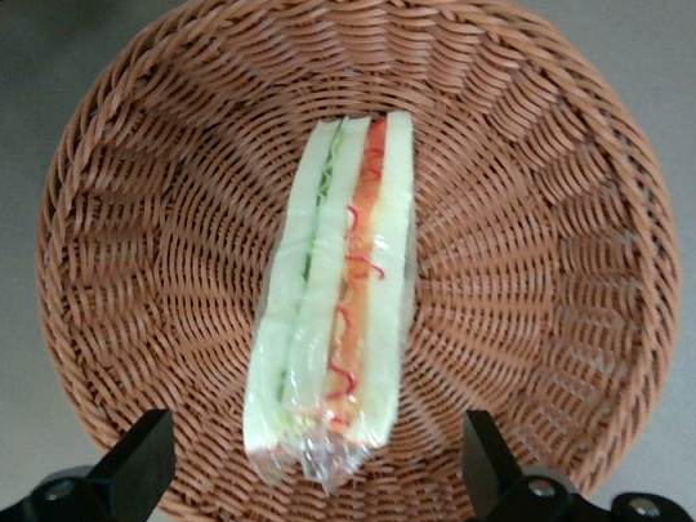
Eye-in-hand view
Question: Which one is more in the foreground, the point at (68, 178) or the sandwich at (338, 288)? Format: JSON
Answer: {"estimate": "sandwich at (338, 288)"}

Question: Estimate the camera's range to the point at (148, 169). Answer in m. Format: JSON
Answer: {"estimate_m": 0.250}

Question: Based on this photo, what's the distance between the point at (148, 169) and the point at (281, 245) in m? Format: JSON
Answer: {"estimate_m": 0.102}

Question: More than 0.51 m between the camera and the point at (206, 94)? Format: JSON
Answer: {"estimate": false}

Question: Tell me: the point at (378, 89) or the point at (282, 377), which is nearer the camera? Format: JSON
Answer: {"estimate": "point at (282, 377)"}

